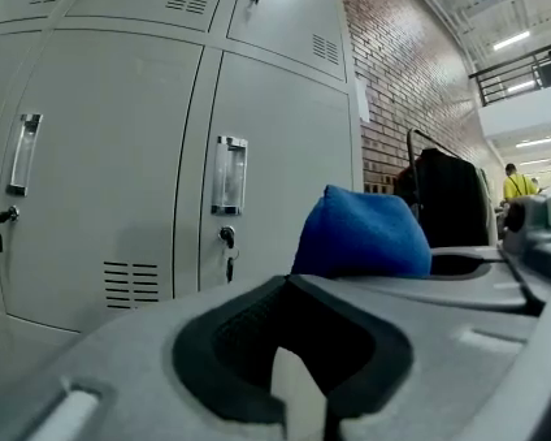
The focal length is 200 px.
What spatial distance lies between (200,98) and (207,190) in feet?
0.43

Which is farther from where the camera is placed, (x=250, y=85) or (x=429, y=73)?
(x=429, y=73)

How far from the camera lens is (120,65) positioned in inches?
7.00

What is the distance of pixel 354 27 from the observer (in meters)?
0.90

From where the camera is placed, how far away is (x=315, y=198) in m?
0.32

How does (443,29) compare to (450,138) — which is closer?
(450,138)

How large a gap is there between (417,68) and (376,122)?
1.21 m

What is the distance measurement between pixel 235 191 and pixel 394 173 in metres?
1.14

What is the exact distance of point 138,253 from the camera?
0.716 feet

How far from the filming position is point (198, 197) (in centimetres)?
24.3

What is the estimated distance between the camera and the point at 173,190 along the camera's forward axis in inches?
9.06

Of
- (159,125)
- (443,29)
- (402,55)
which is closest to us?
(159,125)

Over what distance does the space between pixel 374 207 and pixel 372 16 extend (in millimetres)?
2050

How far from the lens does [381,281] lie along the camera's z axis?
92mm

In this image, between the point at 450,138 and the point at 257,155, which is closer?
the point at 257,155

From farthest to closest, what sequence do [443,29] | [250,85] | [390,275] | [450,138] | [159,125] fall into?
[443,29] > [450,138] > [250,85] > [159,125] > [390,275]

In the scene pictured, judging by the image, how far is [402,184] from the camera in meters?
0.97

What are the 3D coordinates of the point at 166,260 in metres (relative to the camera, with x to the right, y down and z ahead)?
(-0.135, 0.053, 0.233)

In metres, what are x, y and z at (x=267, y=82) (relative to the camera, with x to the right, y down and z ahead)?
(-0.016, -0.220, 0.267)

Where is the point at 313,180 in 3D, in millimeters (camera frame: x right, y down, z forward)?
(63, -66, 313)

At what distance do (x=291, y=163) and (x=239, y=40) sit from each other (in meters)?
0.23

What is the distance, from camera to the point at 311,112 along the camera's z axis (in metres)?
0.30

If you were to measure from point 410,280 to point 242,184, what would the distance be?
22.8cm
